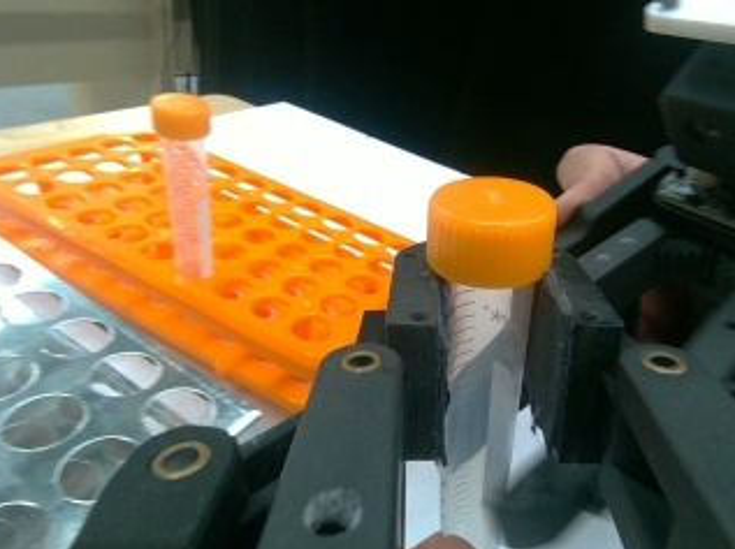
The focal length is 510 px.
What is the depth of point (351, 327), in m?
0.23
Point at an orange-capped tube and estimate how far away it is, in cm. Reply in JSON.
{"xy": [182, 110], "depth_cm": 18.8}
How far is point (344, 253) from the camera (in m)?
0.29
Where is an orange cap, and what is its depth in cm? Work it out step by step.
Location: (492, 214)
Endpoints: (430, 233), (552, 233)
Apparent span = 552 - 430 = 122 px
True span ≈ 2.0 cm
Distance = focal length * true span / apparent span = 510 * 2.0 / 122 = 8.4 cm
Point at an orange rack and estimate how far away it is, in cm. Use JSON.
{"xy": [256, 318], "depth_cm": 22.4}
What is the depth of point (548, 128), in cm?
105.5
